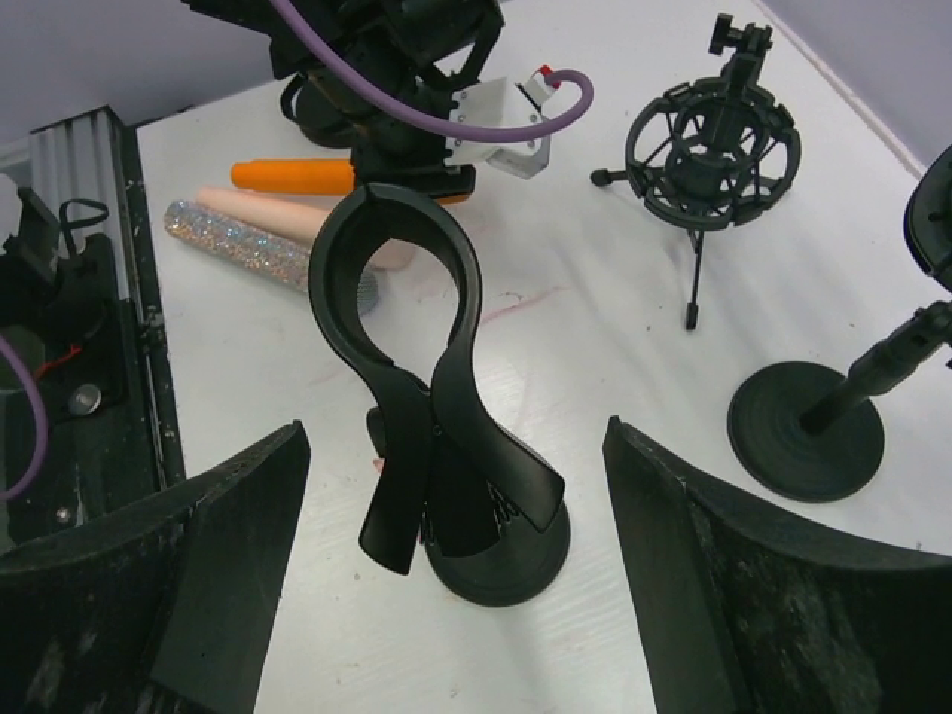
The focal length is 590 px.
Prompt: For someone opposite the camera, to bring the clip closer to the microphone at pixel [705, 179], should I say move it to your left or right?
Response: left

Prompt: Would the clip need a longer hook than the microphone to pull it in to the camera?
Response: no

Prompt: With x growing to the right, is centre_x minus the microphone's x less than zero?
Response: yes

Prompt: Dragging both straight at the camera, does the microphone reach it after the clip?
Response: yes

